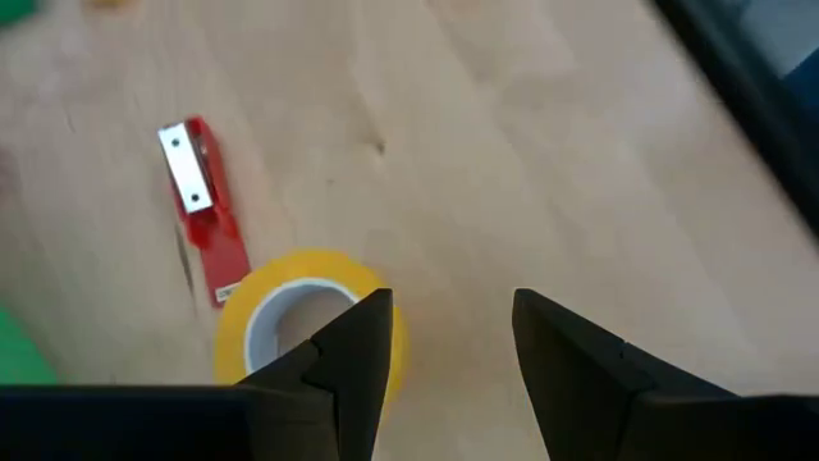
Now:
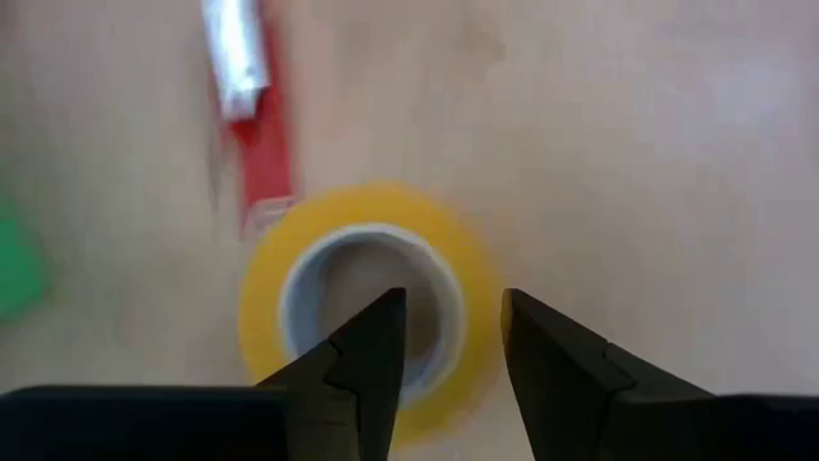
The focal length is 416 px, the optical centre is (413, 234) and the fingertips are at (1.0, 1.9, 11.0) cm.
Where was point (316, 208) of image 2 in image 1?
[266, 270]
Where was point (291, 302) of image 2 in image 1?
[253, 349]
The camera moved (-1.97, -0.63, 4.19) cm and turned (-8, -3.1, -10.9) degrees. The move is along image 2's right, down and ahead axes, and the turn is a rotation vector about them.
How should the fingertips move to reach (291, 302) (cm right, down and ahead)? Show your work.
In image 1: (253, 349)
Lens distortion: small
Without the rotation = (253, 349) rotated by (8, 3.1, 10.9) degrees = (269, 259)
Disparity in y = 259 − 302 = -43 px
Pixels from centre = 259 − 234 = 25 px
Depth = (focal length × move down − pixels from centre × move ahead) / disparity = (416 × (-0.63) − 25 × 4.19) / (-43) = (-262.08 − 104.75) / (-43) = -366.83 / (-43) = 8.5 cm
Right of the camera = (x − centre x) × depth / focal length = (291 − 413) × 8.5 / 416 = -2.5 cm
Down from the camera = (y − centre y) × depth / focal length = (302 − 234) × 8.5 / 416 = 1.4 cm
From the fingertips = (right, down, depth) − fingertips = (-2.5, 1.4, 8.5) − (1.0, 1.9, 11.0) = (-3.5, -0.5, -2.5) cm
Between the fingers? maybe
